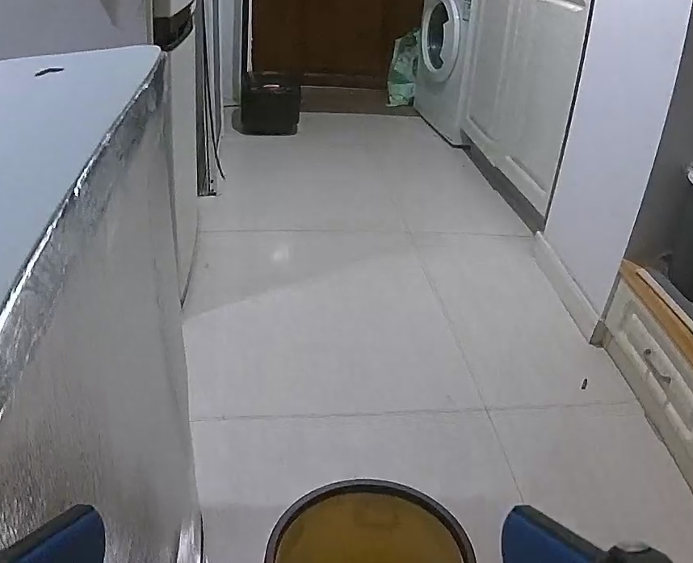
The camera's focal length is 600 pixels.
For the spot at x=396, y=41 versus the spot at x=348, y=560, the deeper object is the spot at x=396, y=41.
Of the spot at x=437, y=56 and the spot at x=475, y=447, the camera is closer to the spot at x=475, y=447.
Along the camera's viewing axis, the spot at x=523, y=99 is 1.9 m out.
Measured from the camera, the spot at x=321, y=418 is 1.2 m away.
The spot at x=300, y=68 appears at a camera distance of 3.1 m.
